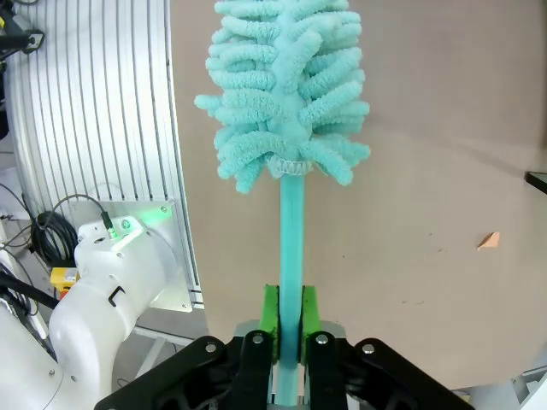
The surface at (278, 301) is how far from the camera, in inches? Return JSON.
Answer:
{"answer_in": 5}
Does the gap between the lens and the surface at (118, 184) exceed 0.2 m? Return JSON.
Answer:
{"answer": true}
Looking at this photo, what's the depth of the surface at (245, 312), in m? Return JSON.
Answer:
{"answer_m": 0.39}
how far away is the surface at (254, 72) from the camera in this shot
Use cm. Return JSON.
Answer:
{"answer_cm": 11}
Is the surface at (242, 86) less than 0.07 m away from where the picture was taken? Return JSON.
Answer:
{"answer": false}
